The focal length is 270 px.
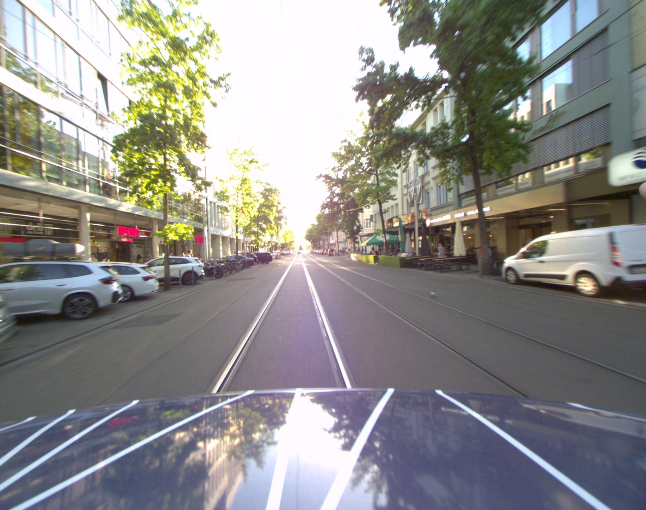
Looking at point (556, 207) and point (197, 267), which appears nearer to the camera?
point (556, 207)

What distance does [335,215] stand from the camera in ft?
150

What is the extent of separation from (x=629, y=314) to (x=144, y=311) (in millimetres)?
12720

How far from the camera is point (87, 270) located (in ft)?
23.0

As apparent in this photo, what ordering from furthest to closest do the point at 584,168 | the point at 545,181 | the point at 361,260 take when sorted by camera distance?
the point at 361,260, the point at 545,181, the point at 584,168

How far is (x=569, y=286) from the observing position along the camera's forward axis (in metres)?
8.46

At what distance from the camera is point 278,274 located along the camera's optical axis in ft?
61.9

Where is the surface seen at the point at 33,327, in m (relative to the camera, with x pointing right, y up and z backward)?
(-7.69, -1.92, -6.53)

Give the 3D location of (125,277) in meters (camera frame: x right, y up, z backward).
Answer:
(-7.19, -0.80, -9.19)

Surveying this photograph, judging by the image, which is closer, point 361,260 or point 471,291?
point 471,291

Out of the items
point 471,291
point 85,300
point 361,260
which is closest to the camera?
point 85,300

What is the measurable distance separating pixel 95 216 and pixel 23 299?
32.3 feet

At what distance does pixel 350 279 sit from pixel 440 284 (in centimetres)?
430

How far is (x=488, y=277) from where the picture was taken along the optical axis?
44.1 feet

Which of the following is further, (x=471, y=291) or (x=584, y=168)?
(x=584, y=168)

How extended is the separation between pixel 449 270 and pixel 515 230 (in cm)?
490

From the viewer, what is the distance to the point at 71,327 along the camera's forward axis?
6499 millimetres

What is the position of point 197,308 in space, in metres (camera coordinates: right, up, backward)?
(-4.12, -1.74, -8.49)

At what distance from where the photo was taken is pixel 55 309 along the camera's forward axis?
6.43m

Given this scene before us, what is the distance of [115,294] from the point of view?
749 cm

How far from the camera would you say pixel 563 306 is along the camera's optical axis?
740 centimetres

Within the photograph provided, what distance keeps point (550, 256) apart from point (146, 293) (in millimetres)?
13562

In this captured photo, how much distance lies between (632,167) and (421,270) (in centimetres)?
1063
